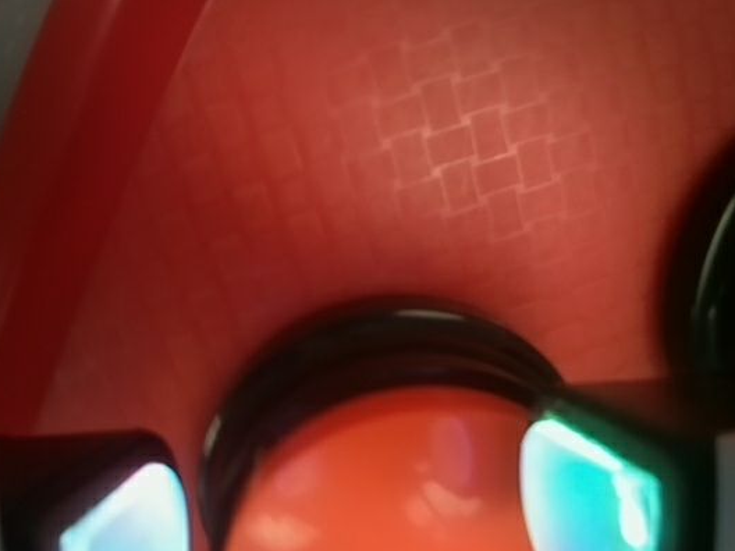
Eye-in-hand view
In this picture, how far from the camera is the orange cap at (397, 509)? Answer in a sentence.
The image puts the orange cap at (397, 509) at a depth of 7.1 centimetres.

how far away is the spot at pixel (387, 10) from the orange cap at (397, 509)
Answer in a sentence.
The 3D distance between the orange cap at (397, 509) and the spot at pixel (387, 10) comes to 8.6 centimetres.

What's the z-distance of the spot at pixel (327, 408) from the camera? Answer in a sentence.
Looking through the camera, the spot at pixel (327, 408) is about 7.0 centimetres away.

